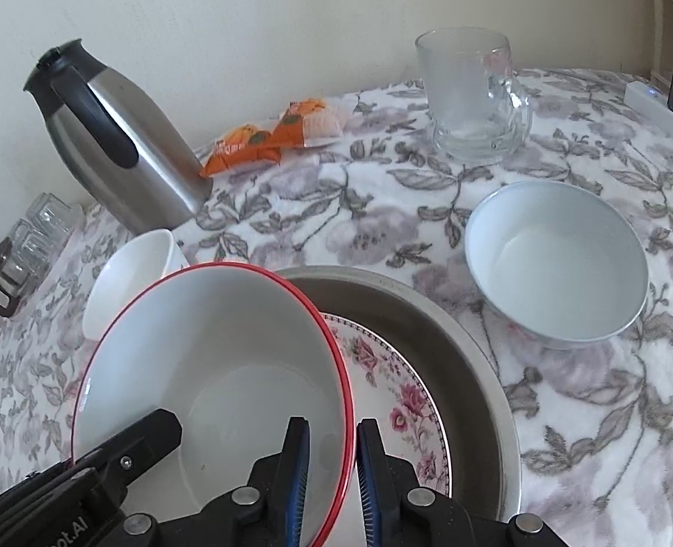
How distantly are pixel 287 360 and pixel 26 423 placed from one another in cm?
45.8

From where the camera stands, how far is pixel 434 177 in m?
0.30

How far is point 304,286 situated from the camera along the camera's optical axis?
207mm

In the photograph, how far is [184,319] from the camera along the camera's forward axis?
140mm

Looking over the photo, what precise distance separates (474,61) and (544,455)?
10.74 inches

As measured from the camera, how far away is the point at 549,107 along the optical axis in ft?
1.09

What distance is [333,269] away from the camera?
0.668 ft

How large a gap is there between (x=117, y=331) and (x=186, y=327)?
3.0 cm

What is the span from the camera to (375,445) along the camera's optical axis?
0.09 meters

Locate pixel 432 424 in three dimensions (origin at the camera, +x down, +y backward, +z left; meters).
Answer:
(0.063, -0.137, -0.041)

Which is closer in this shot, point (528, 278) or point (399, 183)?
point (528, 278)

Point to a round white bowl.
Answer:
(556, 262)

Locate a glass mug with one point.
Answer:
[472,94]

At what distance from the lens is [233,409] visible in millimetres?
147

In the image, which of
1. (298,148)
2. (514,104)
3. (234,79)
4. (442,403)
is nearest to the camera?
(442,403)

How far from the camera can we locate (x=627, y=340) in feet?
0.57

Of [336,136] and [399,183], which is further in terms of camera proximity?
[336,136]

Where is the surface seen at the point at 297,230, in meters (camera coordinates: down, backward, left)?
(-0.039, -0.322, 0.035)

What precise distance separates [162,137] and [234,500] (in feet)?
1.29
